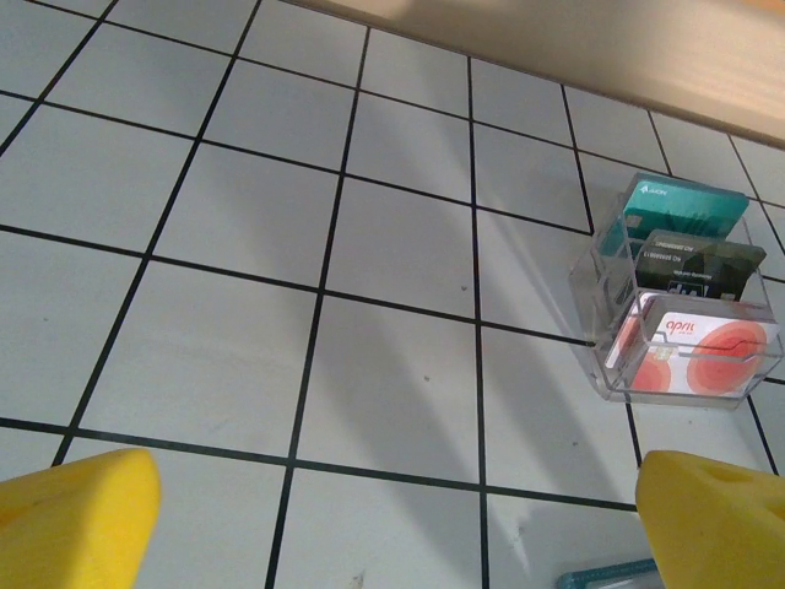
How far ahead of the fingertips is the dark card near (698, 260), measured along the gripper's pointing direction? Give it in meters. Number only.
0.212
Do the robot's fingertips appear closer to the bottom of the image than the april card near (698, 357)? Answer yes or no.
Yes
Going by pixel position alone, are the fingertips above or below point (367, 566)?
Above
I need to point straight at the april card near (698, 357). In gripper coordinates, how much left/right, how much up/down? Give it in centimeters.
right: 18.0, down: 8.7
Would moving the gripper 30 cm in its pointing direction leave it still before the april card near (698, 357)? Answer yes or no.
No
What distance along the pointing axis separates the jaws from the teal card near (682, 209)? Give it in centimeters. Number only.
23.3
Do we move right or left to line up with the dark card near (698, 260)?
right
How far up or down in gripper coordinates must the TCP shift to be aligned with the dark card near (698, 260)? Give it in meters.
down: 0.041
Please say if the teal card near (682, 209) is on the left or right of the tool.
right
